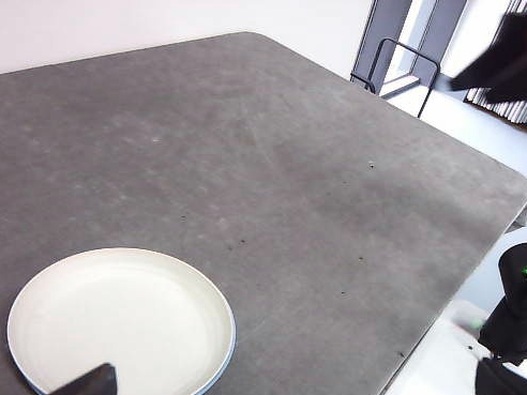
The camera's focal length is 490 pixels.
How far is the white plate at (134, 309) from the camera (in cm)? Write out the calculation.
True size ≈ 20.7 cm
Opposite edges: (21, 292), (223, 370)
Size in pixels = √((223 − 21)² + (370 − 292)²) = 217 px
Depth = focal length × true size / size in pixels = 490 × 20.7 / 217 = 46.7 cm
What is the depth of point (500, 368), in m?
0.11
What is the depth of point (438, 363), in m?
0.57
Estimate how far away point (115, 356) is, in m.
0.47
